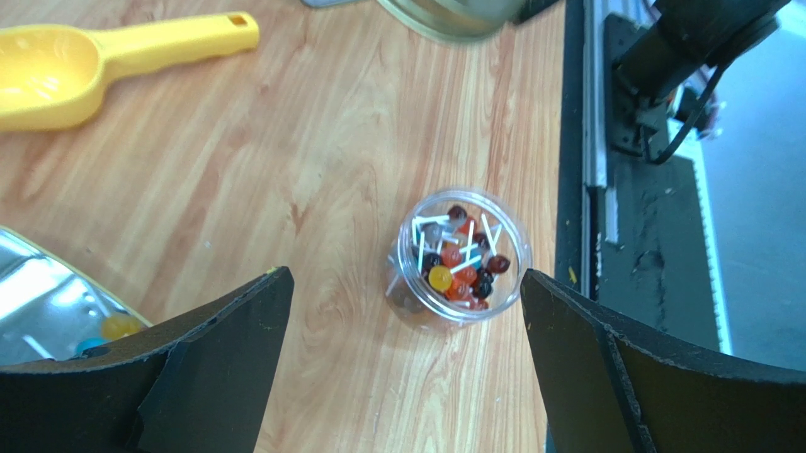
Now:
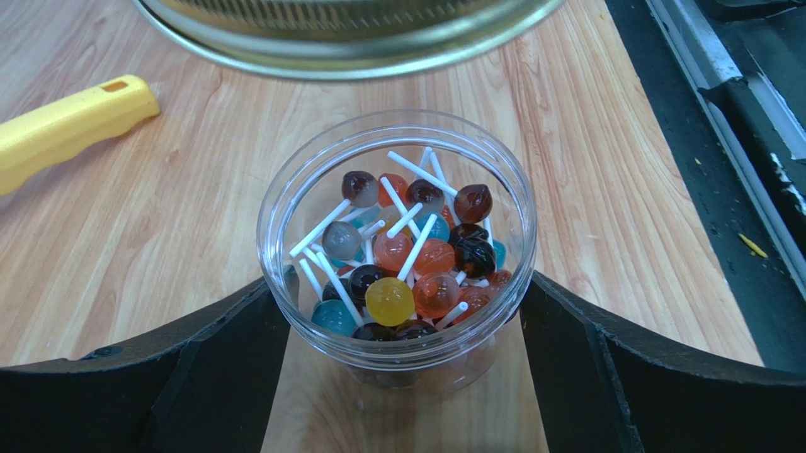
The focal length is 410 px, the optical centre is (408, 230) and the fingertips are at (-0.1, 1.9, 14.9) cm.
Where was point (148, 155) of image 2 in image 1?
[243, 79]
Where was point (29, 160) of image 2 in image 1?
[173, 57]
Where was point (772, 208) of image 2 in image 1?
[588, 259]
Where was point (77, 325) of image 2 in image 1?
[190, 188]
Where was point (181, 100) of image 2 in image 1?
[271, 43]
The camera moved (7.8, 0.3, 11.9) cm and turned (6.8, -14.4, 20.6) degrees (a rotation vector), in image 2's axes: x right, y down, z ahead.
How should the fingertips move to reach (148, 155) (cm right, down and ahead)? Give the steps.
Match in image 1: (243, 79)
Lens distortion: small
Without the rotation = (243, 79) rotated by (-6.8, 14.4, -20.6) degrees = (326, 183)
Disparity in x = 326 - 148 = 178 px
Pixels from centre = 326 - 408 = -82 px
Depth = (focal length * move right - pixels from centre * move ahead) / disparity = (410 * 7.8 - (-82) * 11.9) / 178 = (3198 - (-975.8)) / 178 = 4173.8 / 178 = 23.4 cm
Right of the camera ≈ -15.0 cm
Down from the camera ≈ -4.4 cm
Offset = (right, down, depth) - fingertips = (-15.0, -4.4, 23.4) - (-0.1, 1.9, 14.9) = (-14.9, -6.3, 8.5) cm
Between the fingers? no
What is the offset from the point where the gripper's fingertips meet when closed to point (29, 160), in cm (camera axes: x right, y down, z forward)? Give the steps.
Match in image 1: (173, 57)
Lens distortion: small
Without the rotation = (173, 57) rotated by (-6.8, 14.4, -20.6) degrees = (268, 189)
Disparity in x = 268 - 29 = 239 px
Pixels from centre = 268 - 408 = -140 px
Depth = (focal length * move right - pixels from centre * move ahead) / disparity = (410 * 7.8 - (-140) * 11.9) / 239 = (3198 - (-1666)) / 239 = 4864 / 239 = 20.4 cm
Right of the camera ≈ -19.1 cm
Down from the camera ≈ -3.5 cm
Offset = (right, down, depth) - fingertips = (-19.1, -3.5, 20.4) - (-0.1, 1.9, 14.9) = (-19.0, -5.4, 5.5) cm
Between the fingers? no
